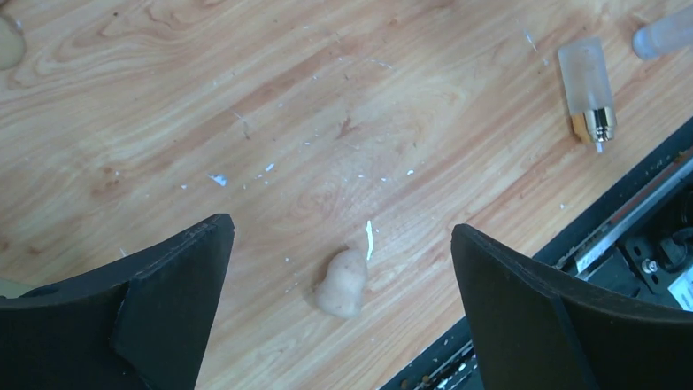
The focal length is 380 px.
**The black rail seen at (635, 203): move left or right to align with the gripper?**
left

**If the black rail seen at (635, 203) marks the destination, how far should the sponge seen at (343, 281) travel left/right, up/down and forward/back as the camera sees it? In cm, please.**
right: 30.9, up: 5.4, forward: 10.5

